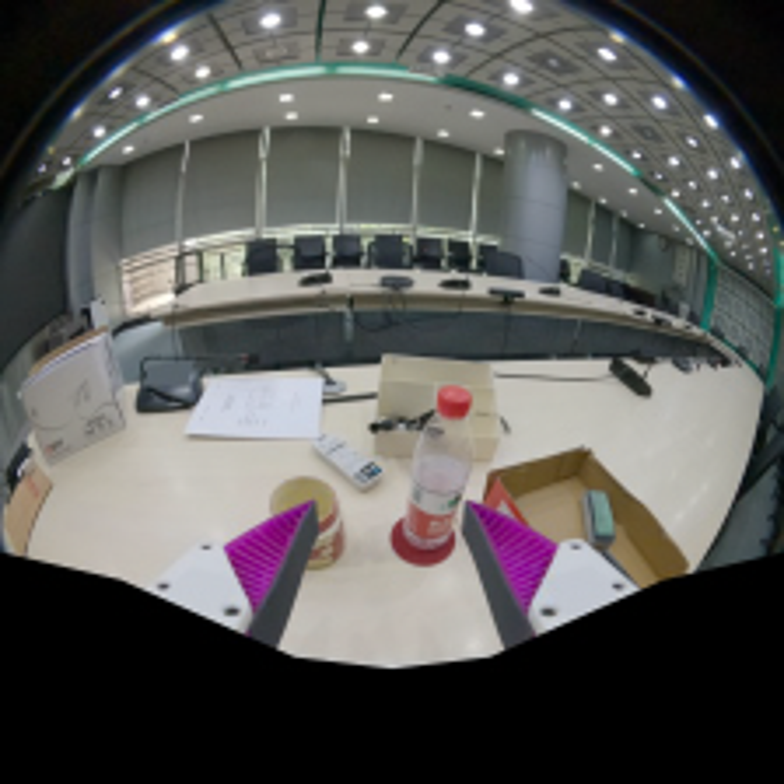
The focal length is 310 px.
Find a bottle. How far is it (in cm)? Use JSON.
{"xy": [446, 449], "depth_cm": 26.9}
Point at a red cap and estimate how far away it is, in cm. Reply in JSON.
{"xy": [453, 400], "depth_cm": 25.5}
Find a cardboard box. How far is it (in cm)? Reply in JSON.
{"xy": [544, 495], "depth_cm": 45.3}
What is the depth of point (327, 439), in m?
0.52
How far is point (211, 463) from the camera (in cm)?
46.7
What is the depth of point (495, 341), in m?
2.21
